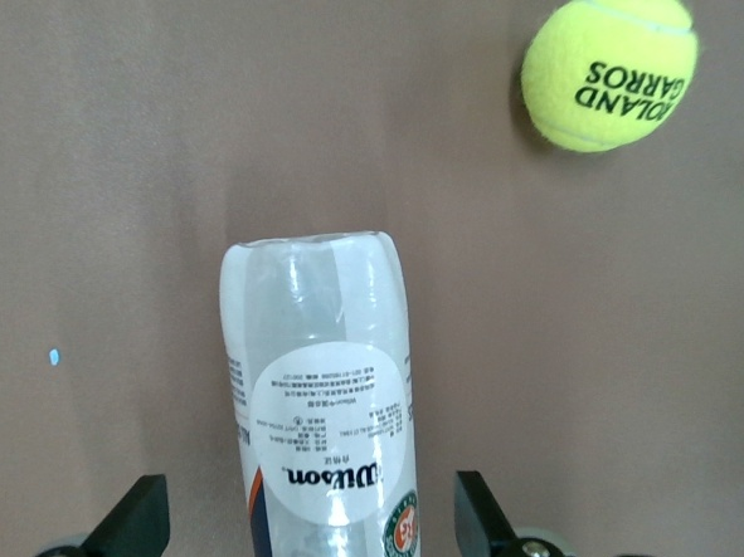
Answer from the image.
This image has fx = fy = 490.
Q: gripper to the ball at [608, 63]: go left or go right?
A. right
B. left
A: A.
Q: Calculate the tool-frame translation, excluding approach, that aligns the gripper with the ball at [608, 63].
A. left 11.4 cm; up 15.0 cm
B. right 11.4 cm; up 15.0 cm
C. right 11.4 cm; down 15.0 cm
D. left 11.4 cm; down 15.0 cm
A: B.
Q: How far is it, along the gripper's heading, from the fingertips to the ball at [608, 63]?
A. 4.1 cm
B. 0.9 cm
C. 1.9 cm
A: A.
